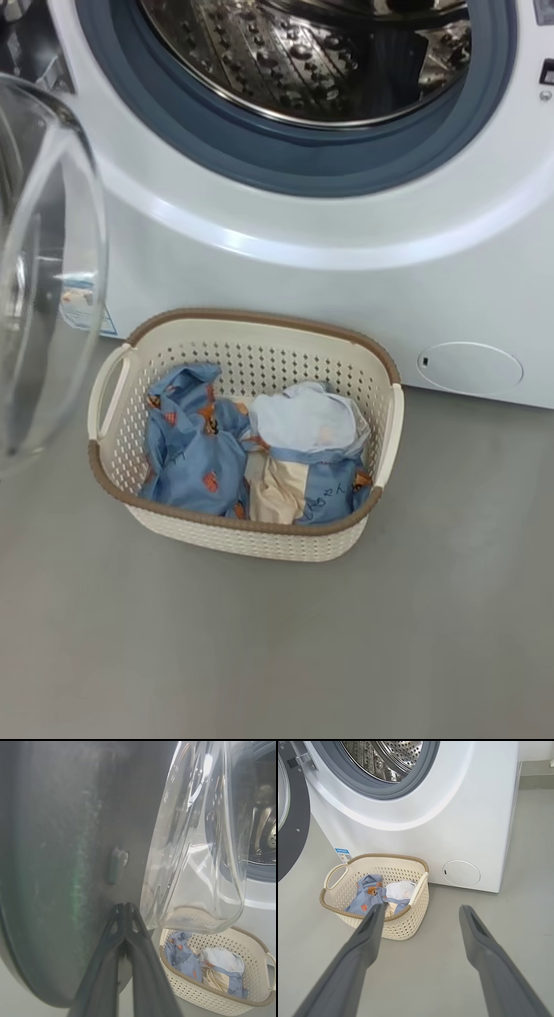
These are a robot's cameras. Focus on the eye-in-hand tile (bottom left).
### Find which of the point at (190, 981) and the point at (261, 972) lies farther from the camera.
The point at (261, 972).

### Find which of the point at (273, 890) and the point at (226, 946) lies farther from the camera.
The point at (226, 946).

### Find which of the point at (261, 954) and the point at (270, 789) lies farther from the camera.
The point at (270, 789).

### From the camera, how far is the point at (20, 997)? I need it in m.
0.474 m.

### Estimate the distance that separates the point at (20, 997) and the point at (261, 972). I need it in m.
0.630 m.

